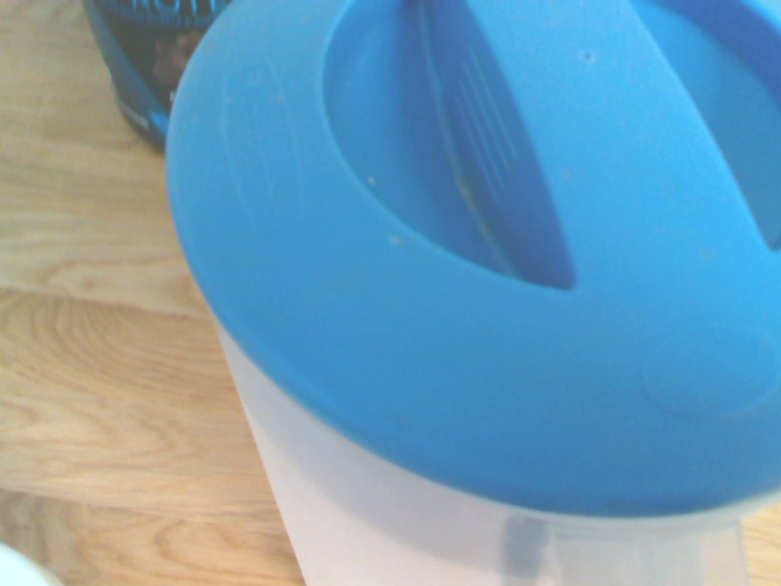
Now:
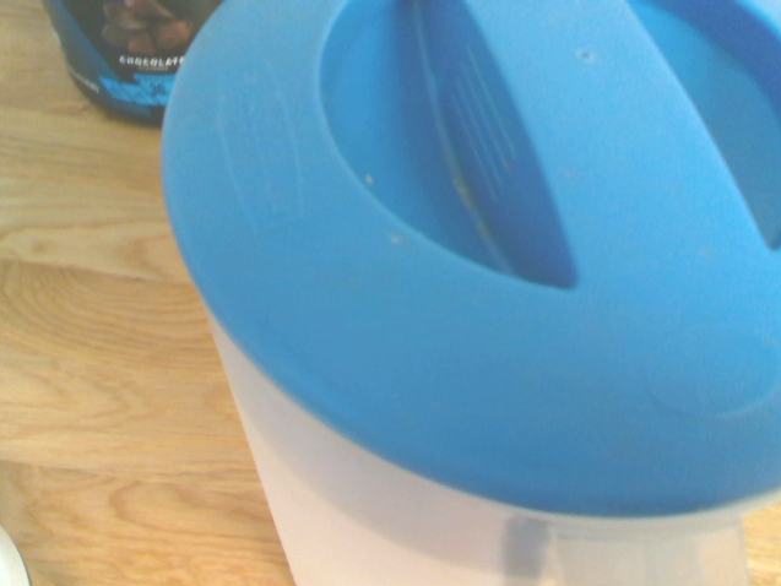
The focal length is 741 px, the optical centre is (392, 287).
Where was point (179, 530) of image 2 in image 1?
[221, 571]
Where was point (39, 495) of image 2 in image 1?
[88, 533]
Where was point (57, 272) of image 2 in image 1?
[105, 309]
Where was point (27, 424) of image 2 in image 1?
[76, 462]
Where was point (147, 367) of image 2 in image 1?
[192, 405]
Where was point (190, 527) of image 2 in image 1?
[232, 569]
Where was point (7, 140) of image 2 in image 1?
[59, 174]
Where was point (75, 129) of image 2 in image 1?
[124, 164]
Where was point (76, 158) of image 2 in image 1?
[125, 193]
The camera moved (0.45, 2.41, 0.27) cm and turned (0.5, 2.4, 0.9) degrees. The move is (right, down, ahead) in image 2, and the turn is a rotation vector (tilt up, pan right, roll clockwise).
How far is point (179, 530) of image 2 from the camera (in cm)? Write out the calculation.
Same point in image 1: (221, 571)
Lens distortion: small
Corrected for the turn = (221, 571) rotated by (-0.5, -2.4, -0.9) degrees = (192, 584)
Disparity in y = 584 - 530 = 54 px
Pixels from centre = 584 - 287 = 297 px
Depth = (focal length × move down - pixels from centre × move ahead) / disparity = (741 × 2.41 - 297 × 0.27) / 54 = (1785.81 - 80.19) / 54 = 1705.62 / 54 = 31.6 cm
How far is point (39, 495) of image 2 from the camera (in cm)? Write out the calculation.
Same point in image 1: (88, 533)
Lens distortion: small
Corrected for the turn = (88, 533) rotated by (-0.5, -2.4, -0.9) degrees = (54, 550)
Disparity in y = 550 - 495 = 55 px
Pixels from centre = 550 - 287 = 263 px
Depth = (focal length × move down - pixels from centre × move ahead) / disparity = (741 × 2.41 - 263 × 0.27) / 55 = (1785.81 - 71.01) / 55 = 1714.8 / 55 = 31.2 cm
